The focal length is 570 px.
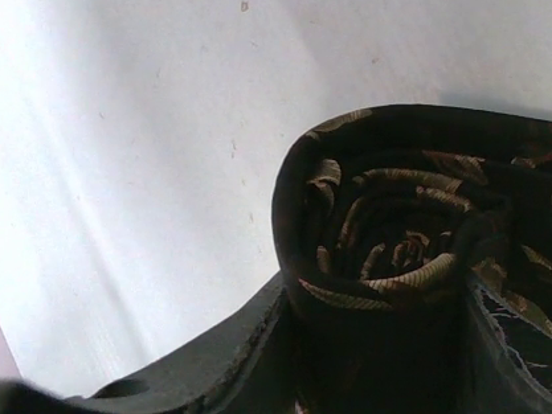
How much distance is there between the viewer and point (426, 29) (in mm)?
162

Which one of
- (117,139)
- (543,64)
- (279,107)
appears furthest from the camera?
(117,139)

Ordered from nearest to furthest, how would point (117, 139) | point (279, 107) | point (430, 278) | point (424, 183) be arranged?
1. point (430, 278)
2. point (424, 183)
3. point (279, 107)
4. point (117, 139)

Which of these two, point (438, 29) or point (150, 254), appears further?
point (150, 254)

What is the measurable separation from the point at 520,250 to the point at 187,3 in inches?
6.97

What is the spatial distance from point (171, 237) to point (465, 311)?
219 millimetres

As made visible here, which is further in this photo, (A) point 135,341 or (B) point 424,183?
(A) point 135,341

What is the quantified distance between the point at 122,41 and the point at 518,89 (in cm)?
21.7

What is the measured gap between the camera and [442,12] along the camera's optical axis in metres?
0.156

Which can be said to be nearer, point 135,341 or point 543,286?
point 543,286

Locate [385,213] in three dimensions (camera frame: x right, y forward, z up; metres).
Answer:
(0.031, 0.159, -0.002)

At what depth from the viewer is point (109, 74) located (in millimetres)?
321

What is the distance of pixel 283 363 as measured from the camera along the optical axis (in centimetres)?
11.9

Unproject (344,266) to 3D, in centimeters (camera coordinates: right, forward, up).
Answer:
(1.8, 15.0, -1.6)

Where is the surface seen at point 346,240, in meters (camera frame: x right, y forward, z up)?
(0.019, 0.154, -0.009)

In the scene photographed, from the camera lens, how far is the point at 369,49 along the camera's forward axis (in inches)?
7.11

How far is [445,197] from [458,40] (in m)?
0.045

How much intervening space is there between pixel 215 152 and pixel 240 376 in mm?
183

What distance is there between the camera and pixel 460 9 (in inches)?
5.99

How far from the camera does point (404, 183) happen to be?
159 millimetres

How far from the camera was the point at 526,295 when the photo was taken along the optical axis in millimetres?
146

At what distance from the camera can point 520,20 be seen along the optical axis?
139 mm

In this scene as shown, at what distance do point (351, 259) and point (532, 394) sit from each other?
0.278ft
